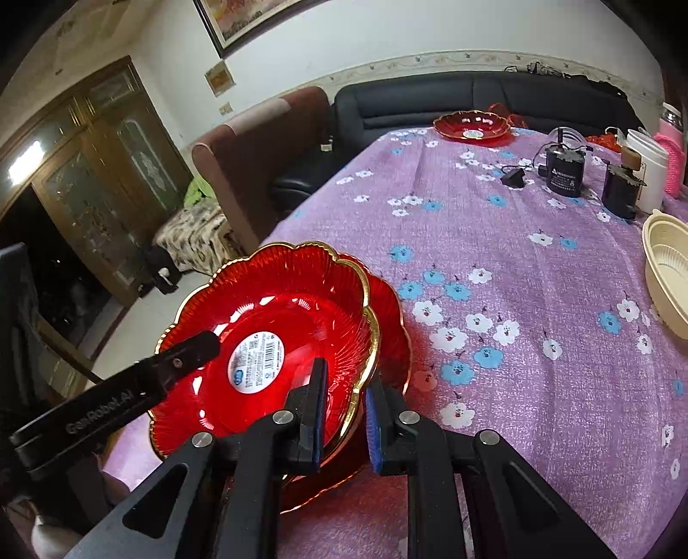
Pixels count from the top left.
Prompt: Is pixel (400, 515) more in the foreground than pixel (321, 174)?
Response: Yes

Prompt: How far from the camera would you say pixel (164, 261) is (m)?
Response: 1.944 m

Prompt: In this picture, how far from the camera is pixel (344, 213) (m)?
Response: 0.328 m

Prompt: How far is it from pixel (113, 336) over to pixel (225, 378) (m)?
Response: 2.992 m

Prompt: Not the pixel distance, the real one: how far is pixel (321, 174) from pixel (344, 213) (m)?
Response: 1.008 m

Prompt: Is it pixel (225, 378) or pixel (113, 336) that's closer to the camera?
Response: Pixel (225, 378)

